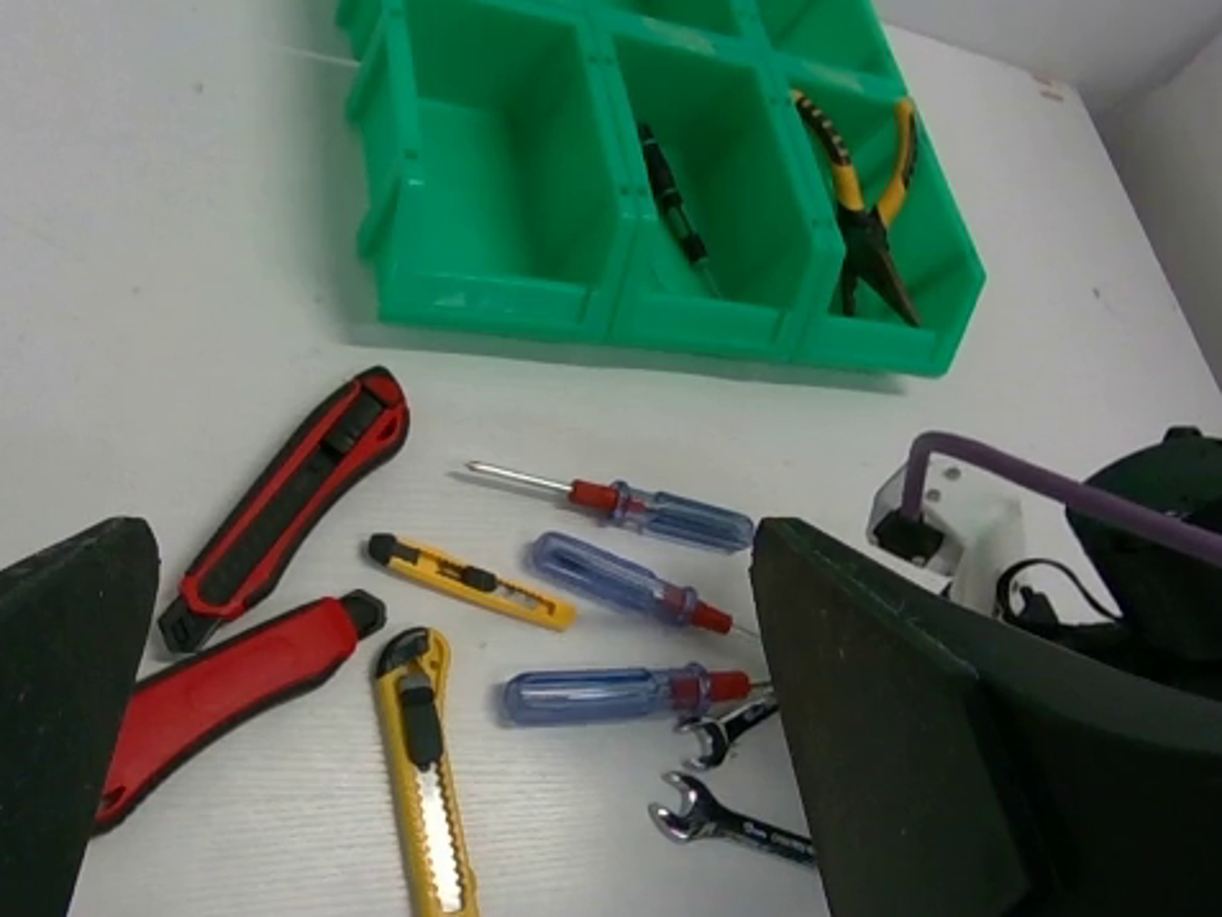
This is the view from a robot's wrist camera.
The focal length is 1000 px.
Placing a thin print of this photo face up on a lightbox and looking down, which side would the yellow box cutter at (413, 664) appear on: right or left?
Left
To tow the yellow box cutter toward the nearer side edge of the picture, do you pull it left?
Yes
